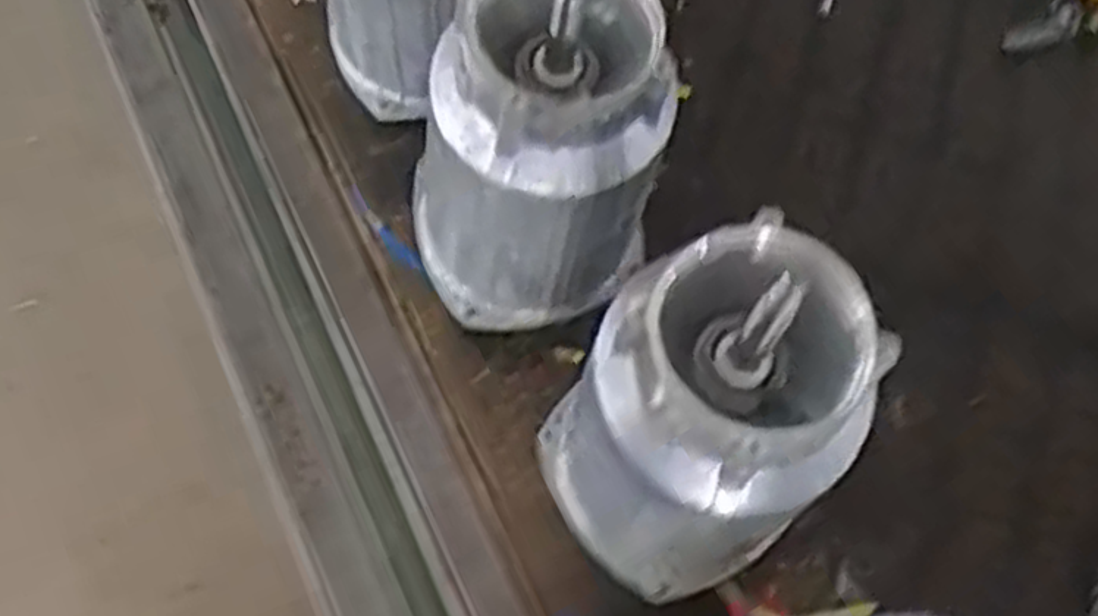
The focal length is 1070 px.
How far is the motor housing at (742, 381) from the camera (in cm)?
50.6
